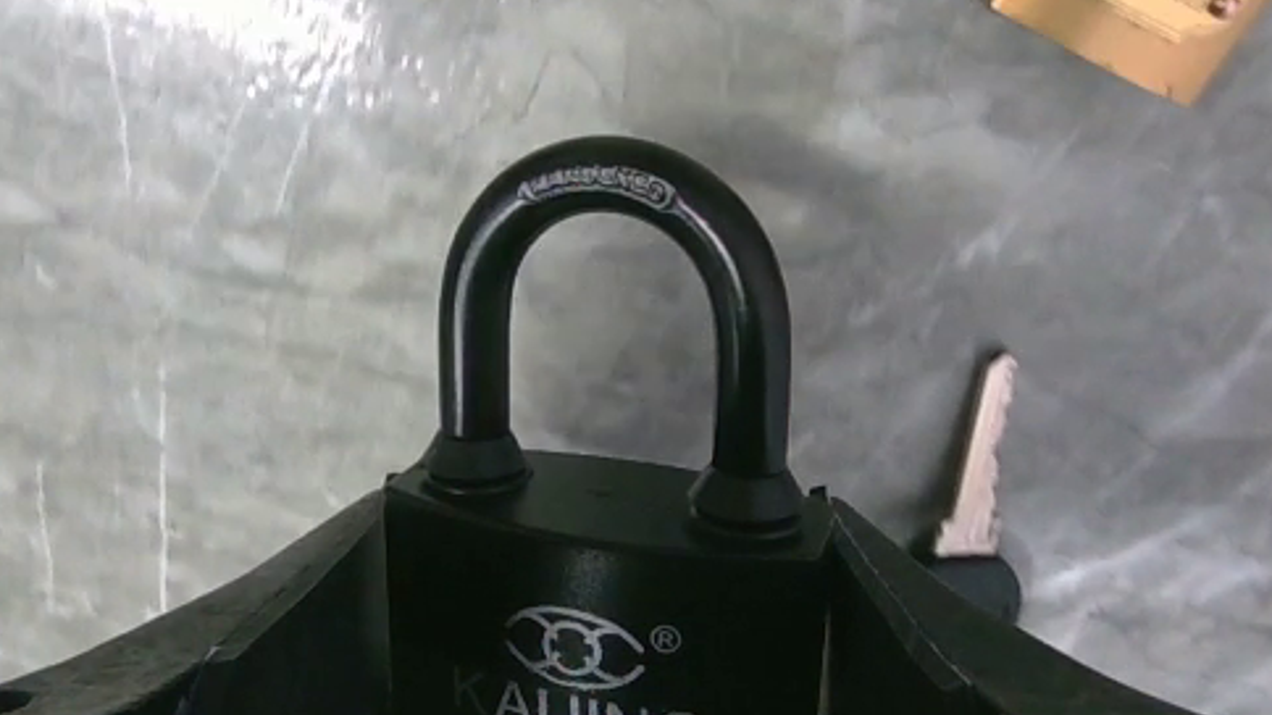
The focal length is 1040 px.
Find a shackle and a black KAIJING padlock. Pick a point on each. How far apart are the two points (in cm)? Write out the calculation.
Shackle: at (650, 182), depth ~ 11.1 cm
Black KAIJING padlock: at (608, 626), depth ~ 11.6 cm
Gap in the image plane ~ 4.9 cm
Depth gap = 11.6 - 11.1 = 0.5 cm
Distance = sqrt(gap in the image plane**2 + depth gap**2) = sqrt(4.9**2 + 0.5**2) = 4.9 cm
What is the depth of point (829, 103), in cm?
14.2
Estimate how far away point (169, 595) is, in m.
0.20
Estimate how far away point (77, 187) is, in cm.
15.7
